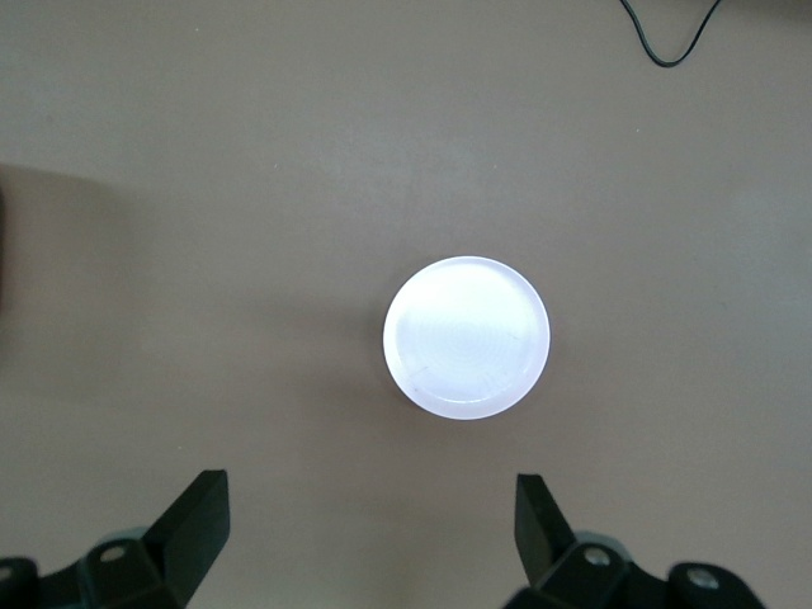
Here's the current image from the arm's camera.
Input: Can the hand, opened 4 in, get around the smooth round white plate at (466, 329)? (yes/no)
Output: No.
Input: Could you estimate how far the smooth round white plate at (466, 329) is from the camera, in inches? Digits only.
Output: 21.8
